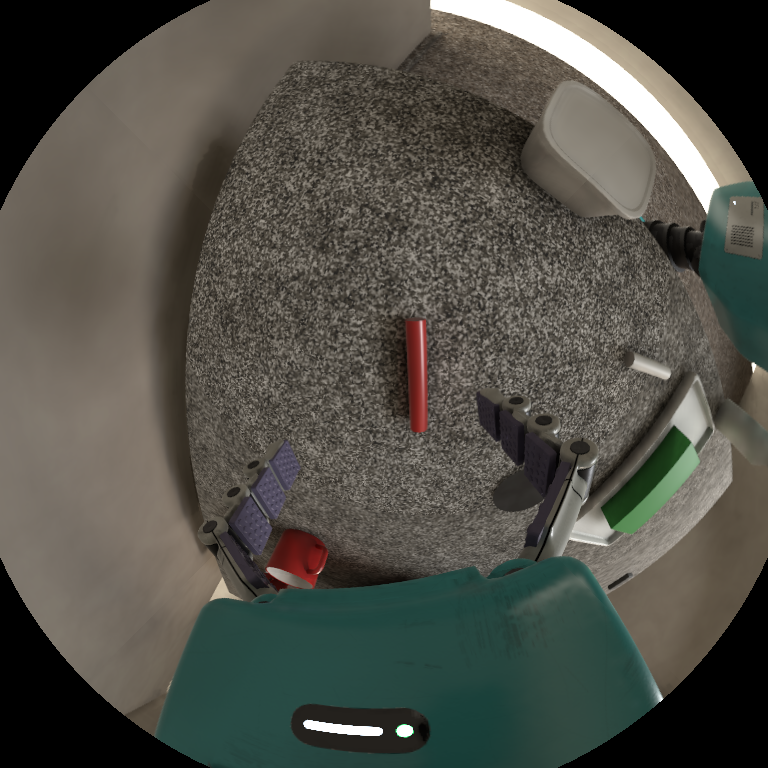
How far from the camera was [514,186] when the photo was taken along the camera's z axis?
166mm

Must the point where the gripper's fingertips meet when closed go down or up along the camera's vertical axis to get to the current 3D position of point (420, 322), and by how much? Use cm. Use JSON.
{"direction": "up", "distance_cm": 8.4}

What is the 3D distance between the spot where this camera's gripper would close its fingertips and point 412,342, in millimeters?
111

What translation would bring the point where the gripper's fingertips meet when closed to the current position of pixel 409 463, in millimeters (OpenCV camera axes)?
(33, 74, 171)

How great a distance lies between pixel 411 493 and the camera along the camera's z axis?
343 mm

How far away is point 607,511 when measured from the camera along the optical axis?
296 millimetres

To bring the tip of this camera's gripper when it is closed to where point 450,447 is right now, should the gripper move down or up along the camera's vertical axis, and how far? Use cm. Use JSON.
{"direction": "down", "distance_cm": 4.9}

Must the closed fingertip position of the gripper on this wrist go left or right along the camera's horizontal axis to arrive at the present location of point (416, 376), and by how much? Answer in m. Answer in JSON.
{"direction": "right", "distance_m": 0.032}

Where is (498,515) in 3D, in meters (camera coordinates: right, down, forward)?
(0.187, 0.214, 0.347)

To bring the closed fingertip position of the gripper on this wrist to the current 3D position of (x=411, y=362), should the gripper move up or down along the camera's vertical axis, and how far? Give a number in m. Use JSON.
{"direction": "up", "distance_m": 0.050}

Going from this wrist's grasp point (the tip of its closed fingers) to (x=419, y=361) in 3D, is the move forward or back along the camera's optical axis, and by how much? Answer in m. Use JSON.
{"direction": "forward", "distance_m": 0.090}

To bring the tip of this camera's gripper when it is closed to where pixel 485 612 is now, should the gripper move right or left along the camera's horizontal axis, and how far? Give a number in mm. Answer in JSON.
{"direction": "right", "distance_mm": 16}

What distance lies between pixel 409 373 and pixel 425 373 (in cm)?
1.6

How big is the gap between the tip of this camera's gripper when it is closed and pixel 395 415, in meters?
0.143

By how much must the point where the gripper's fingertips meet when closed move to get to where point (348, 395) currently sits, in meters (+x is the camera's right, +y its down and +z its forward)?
(-0.040, -0.016, 0.139)

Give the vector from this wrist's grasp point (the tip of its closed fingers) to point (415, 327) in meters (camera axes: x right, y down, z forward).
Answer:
(0.029, -0.080, 0.076)

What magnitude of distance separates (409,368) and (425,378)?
1.9 centimetres

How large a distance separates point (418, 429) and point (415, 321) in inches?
4.56

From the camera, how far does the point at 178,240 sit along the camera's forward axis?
38.8 centimetres

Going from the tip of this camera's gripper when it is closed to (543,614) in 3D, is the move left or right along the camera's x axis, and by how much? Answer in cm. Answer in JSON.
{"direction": "right", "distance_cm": 2.4}
